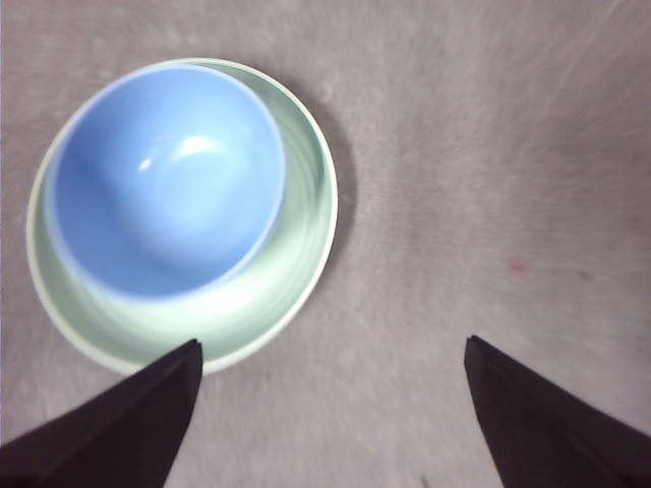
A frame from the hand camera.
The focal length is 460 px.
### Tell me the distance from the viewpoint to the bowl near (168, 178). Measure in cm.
31.2 cm

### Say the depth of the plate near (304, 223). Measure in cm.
29.0 cm

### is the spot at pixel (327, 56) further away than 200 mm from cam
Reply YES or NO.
YES

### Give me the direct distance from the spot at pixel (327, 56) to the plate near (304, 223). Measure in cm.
12.1 cm

